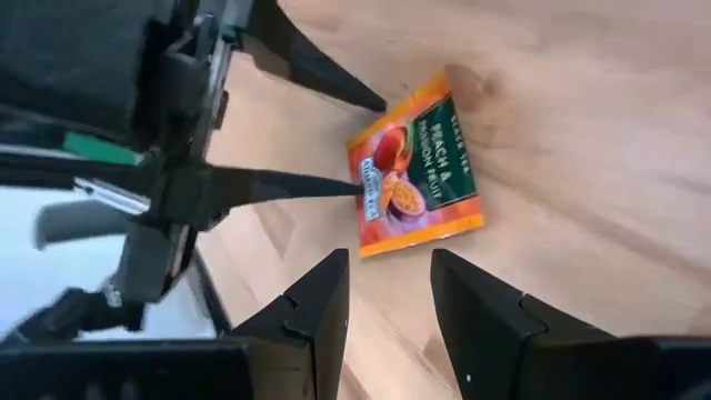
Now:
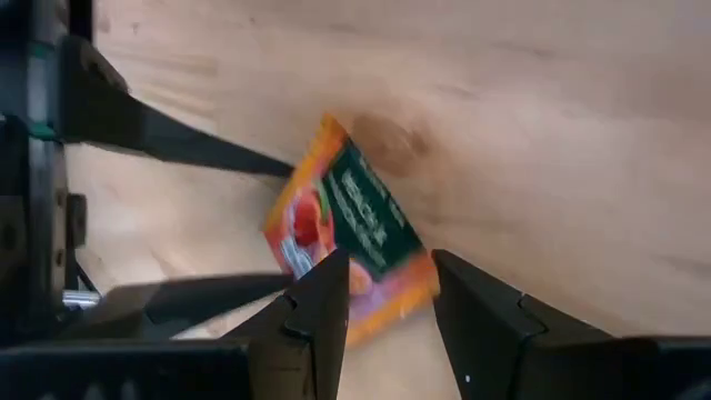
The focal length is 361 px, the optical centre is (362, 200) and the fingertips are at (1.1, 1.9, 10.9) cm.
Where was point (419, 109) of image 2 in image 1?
[496, 61]
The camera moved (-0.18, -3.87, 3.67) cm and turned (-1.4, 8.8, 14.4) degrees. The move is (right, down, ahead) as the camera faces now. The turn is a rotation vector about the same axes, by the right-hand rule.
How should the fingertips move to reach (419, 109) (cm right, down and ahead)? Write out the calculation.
In image 1: (496, 61)
Lens distortion: small
With the camera's turn undone = (496, 61) rotated by (1.4, -8.8, -14.4) degrees = (399, 35)
Shift in y = 35 - 109 = -74 px
Pixels from centre = 35 - 200 = -165 px
Depth = (focal length × move down - pixels from centre × move ahead) / shift = (361 × (-3.87) - (-165) × 3.67) / (-74) = (-1397.07 - (-605.55)) / (-74) = -791.52 / (-74) = 10.7 cm
Right of the camera = (x - centre x) × depth / focal length = (419 - 362) × 10.7 / 361 = 1.7 cm
Down from the camera = (y - centre y) × depth / focal length = (109 - 200) × 10.7 / 361 = -2.7 cm
Offset = (right, down, depth) - fingertips = (1.7, -2.7, 10.7) - (1.1, 1.9, 10.9) = (0.6, -4.6, -0.2) cm
If I closed now, would that point be between the fingertips? no
